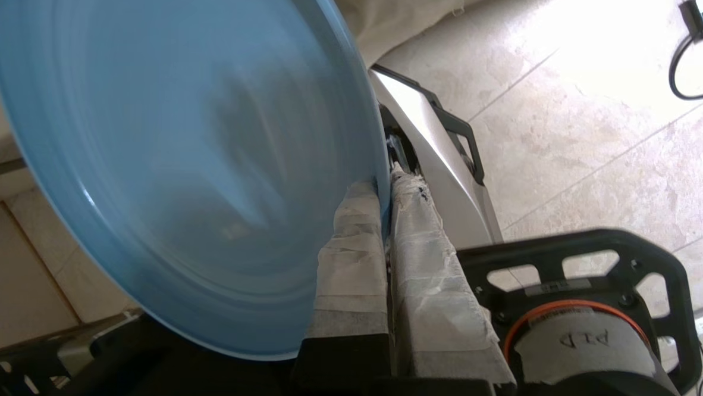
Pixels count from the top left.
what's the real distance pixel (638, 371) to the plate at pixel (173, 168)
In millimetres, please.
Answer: I'd say 289 mm.
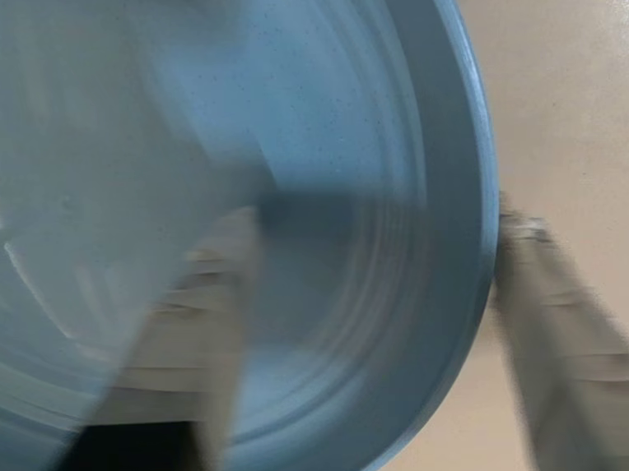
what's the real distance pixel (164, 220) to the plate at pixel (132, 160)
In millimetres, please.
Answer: I'd say 21 mm.
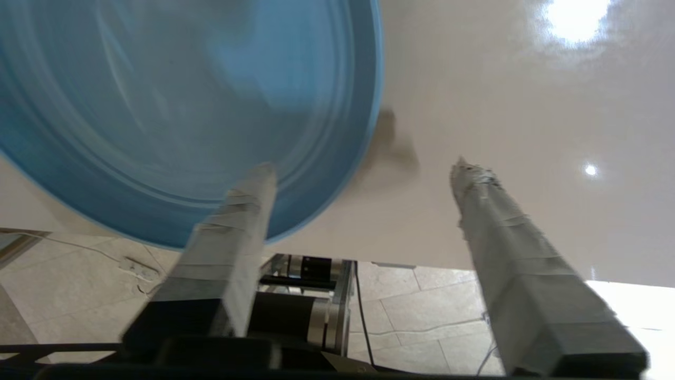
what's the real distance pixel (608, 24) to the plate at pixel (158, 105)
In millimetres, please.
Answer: I'd say 241 mm.
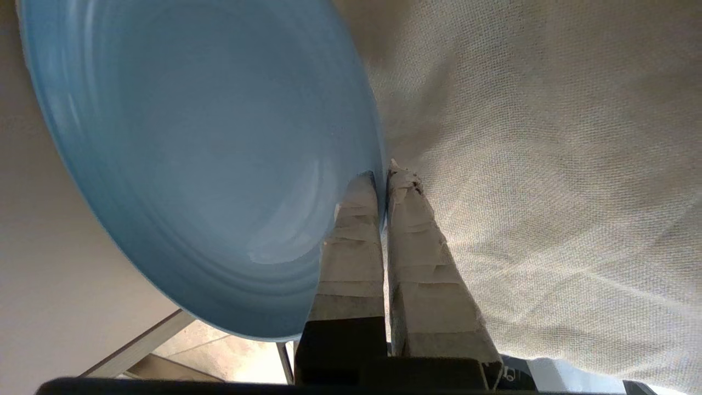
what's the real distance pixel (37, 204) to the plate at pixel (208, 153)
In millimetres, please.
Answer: I'd say 111 mm.
